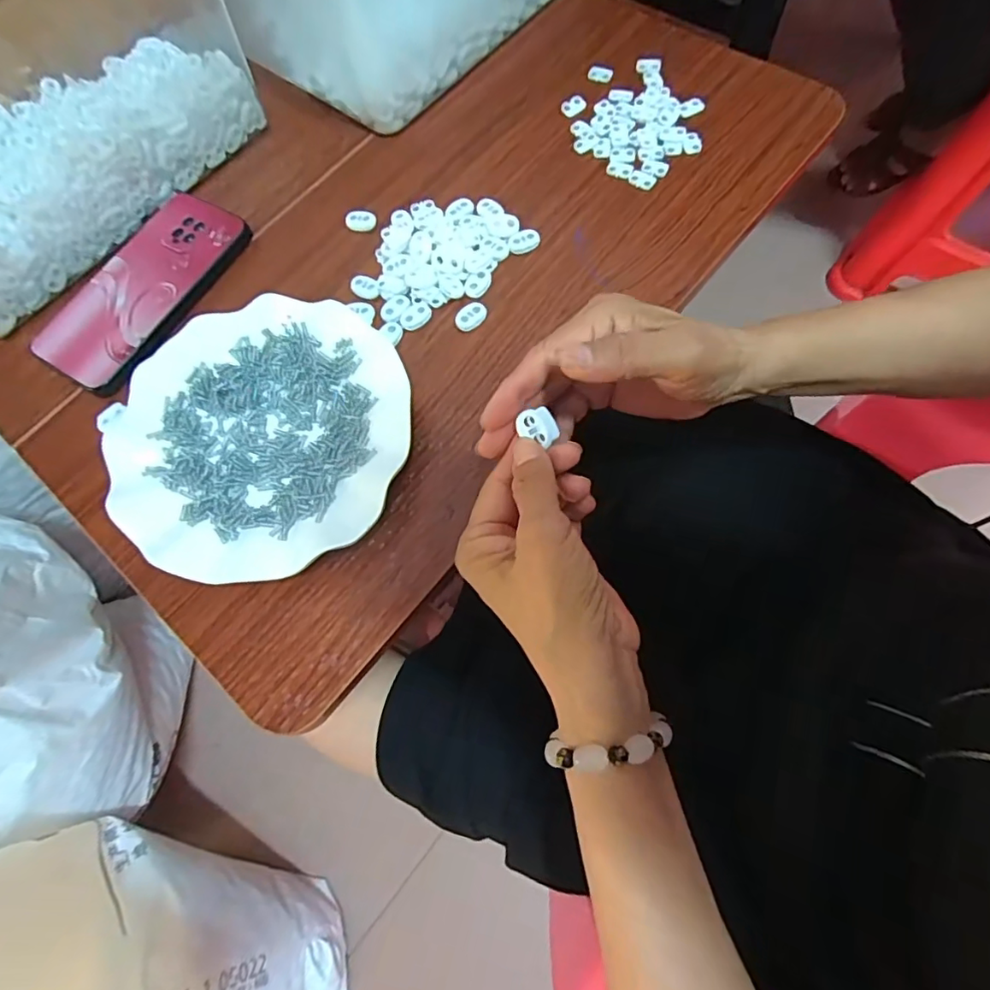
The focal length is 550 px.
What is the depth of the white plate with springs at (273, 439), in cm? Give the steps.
Opposite edges: (96, 427), (411, 427)
Real size parallel to the image plane ≈ 19.4 cm
Size in the image = 411 − 96 = 315 px
Depth = focal length × real size / size in the image = 550 × 19.4 / 315 = 33.9 cm
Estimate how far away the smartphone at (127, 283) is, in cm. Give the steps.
Opposite edges: (222, 208), (66, 376)
Real size parallel to the image plane ≈ 16.7 cm
Size in the image = √((222 − 66)² + (376 − 208)²) = 229 px
Depth = focal length × real size / size in the image = 550 × 16.7 / 229 = 40.1 cm
